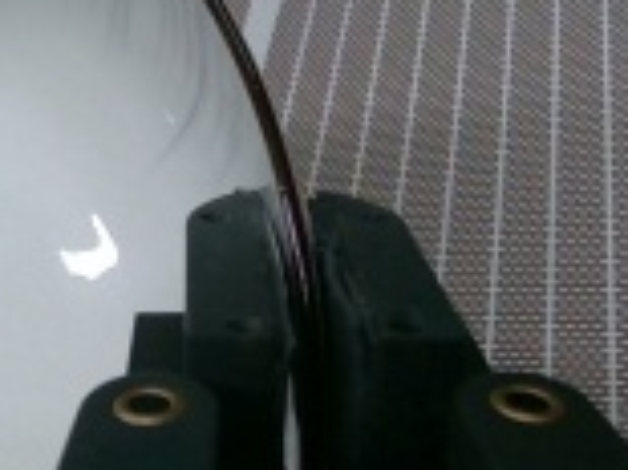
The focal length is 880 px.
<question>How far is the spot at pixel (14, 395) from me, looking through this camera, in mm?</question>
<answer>151 mm.</answer>
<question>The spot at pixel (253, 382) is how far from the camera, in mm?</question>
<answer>75 mm.</answer>
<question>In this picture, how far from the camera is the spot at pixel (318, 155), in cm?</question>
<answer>25.6 cm.</answer>
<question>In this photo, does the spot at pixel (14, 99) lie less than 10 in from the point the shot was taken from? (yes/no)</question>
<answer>Yes.</answer>
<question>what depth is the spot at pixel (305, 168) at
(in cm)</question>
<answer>25.5 cm.</answer>
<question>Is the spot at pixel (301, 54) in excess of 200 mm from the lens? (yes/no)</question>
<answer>Yes.</answer>
